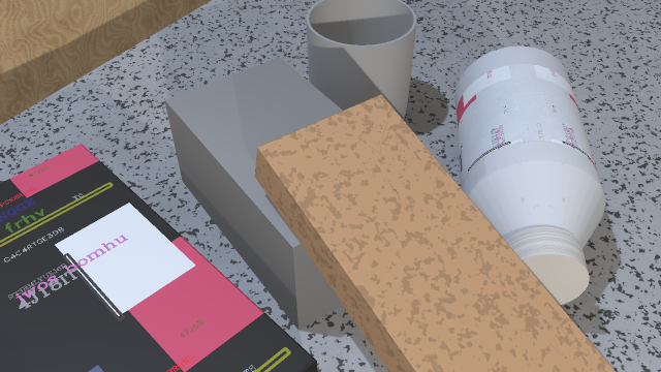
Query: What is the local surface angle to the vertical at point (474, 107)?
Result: 35°
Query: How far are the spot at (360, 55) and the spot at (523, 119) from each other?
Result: 3.2 inches
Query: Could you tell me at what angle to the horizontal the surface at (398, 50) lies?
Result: 90°
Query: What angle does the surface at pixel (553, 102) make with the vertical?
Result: 73°
